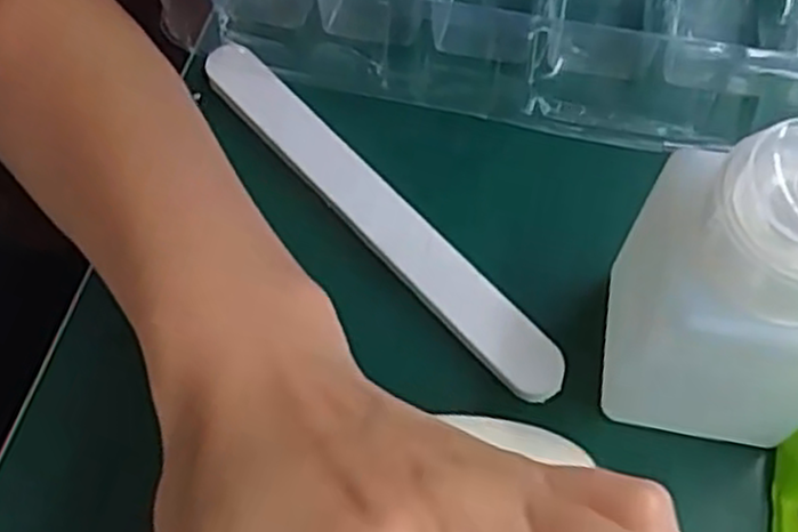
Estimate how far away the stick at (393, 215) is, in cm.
29.2
